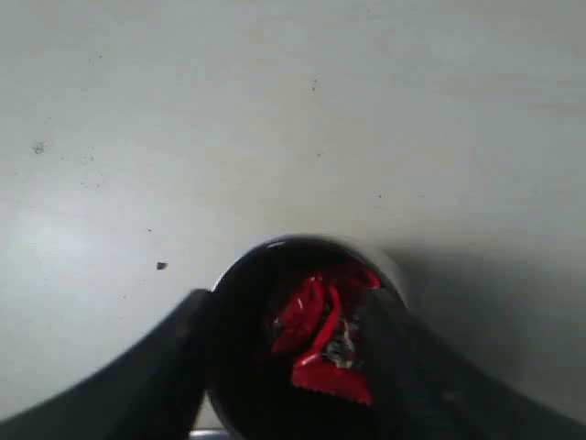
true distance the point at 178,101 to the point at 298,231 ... 10.1 cm.
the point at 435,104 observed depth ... 21.1 cm.
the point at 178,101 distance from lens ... 25.0 cm.
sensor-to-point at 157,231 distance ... 24.0 cm.
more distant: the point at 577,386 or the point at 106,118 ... The point at 106,118.
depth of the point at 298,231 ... 21.9 cm.
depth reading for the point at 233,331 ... 15.0 cm.
